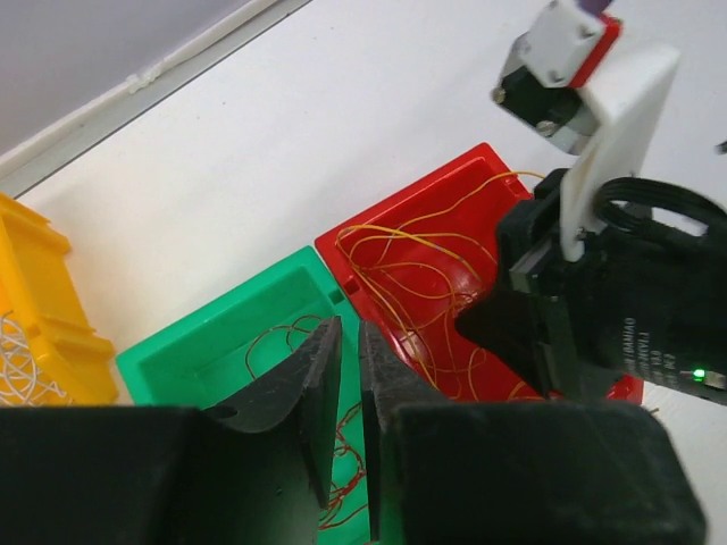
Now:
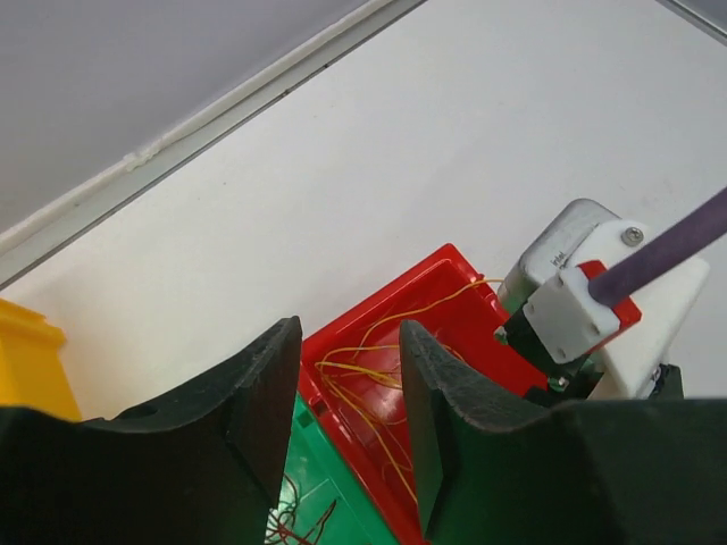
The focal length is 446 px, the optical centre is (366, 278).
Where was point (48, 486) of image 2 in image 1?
on the gripper
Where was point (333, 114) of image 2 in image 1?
[333, 36]
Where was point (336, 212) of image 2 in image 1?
[333, 132]
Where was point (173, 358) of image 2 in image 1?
[172, 267]
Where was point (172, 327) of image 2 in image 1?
[171, 239]
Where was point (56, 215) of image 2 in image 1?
[62, 134]
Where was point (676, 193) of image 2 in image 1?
[682, 117]
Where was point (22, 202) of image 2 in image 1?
[28, 119]
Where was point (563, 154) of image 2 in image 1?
hidden
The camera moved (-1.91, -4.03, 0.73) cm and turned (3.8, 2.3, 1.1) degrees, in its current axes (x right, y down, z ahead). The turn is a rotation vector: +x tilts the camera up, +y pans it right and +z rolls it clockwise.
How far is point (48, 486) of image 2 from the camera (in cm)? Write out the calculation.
Same point in image 1: it moves with the camera, so can't triangulate
Depth by eye ≈ 3.6 cm
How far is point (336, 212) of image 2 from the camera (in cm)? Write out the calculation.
Same point in image 1: (333, 132)
Lens distortion: small
Corrected for the turn = (333, 132) rotated by (-3.8, -2.3, -1.1) degrees = (313, 164)
Parallax in y = 164 - 212 = -48 px
Pixels from centre = 164 - 278 = -114 px
Depth = (focal length · move down - pixels from centre · move ahead) / parallax = (446 · (-4.03) - (-114) · 0.73) / (-48) = (-1797.38 - (-83.22)) / (-48) = -1714.16 / (-48) = 35.7 cm
